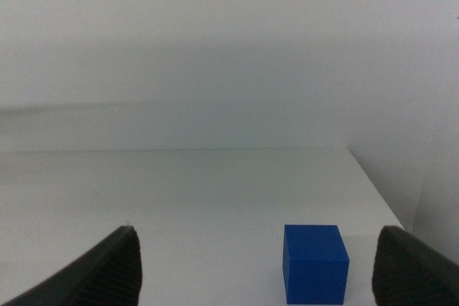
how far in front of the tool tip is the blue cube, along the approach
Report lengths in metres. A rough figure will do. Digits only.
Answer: 0.16
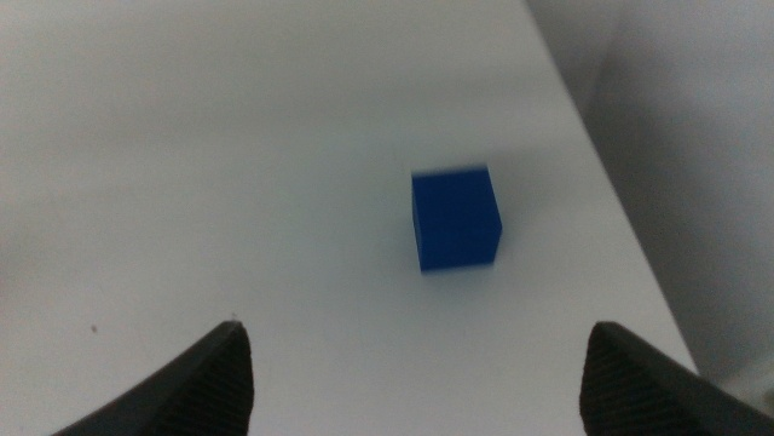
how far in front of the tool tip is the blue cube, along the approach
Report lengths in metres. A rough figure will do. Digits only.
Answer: 0.19
